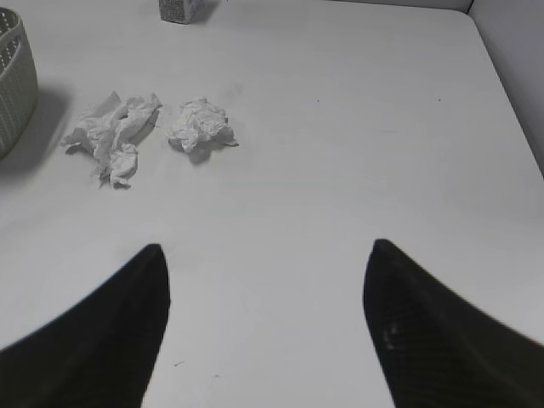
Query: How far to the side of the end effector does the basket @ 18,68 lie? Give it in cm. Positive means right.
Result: -23.3
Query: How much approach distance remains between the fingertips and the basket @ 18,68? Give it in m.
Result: 0.318
